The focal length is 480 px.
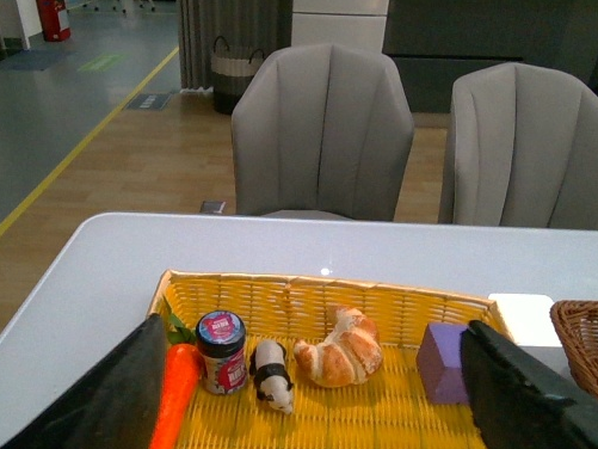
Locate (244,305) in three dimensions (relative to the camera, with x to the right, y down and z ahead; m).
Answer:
(-0.064, 0.094, 0.550)

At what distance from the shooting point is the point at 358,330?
0.50 m

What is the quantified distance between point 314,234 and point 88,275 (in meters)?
0.36

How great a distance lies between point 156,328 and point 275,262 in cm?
62.8

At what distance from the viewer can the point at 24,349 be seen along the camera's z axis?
0.54 metres

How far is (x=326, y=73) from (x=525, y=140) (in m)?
0.45

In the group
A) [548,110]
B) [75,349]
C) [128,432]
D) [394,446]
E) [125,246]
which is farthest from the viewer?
[548,110]

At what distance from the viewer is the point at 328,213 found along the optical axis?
116.3 cm

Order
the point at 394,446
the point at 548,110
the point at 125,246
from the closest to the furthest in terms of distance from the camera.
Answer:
the point at 394,446 → the point at 125,246 → the point at 548,110

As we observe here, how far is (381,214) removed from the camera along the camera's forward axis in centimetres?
109.1

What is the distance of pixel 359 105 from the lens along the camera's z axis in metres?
1.05

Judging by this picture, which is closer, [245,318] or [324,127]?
[245,318]

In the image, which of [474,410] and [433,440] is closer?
[474,410]

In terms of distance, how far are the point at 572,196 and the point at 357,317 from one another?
30.78 inches

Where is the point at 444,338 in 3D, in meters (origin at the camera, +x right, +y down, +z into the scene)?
(0.145, 0.114, 0.486)

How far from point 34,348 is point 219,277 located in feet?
0.79

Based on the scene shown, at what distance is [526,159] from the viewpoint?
1048 mm

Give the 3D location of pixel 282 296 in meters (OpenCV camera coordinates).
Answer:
(-0.020, 0.084, 0.550)

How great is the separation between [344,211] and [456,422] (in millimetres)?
722

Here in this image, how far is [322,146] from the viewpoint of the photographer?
109.8 cm

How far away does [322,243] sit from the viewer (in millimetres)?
776

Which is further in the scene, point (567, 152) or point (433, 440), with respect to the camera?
point (567, 152)

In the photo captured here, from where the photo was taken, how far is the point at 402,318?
21.94 inches
